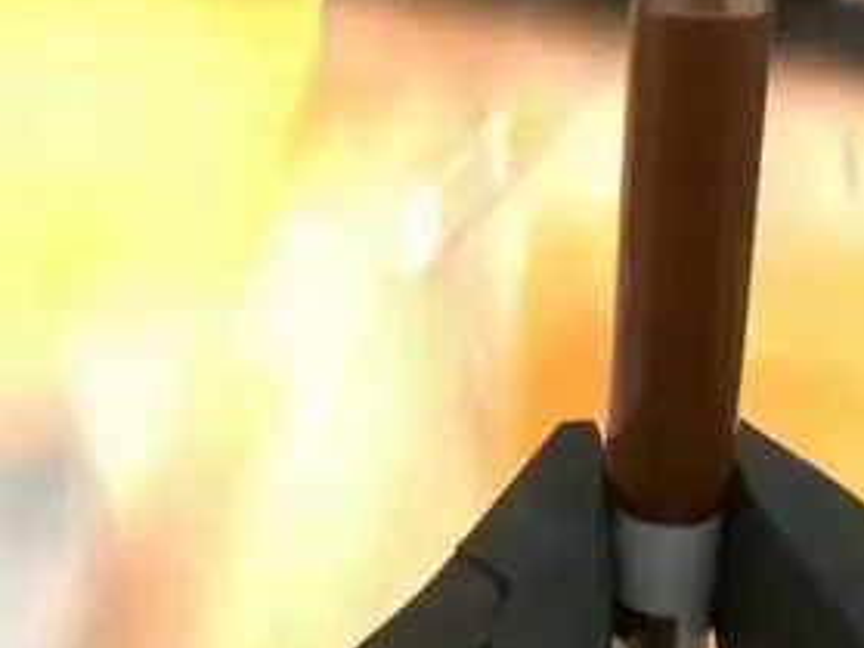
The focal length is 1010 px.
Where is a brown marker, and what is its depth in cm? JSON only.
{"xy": [704, 20], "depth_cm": 7.8}
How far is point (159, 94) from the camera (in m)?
0.491
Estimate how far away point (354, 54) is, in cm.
53.2
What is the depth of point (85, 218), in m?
0.435
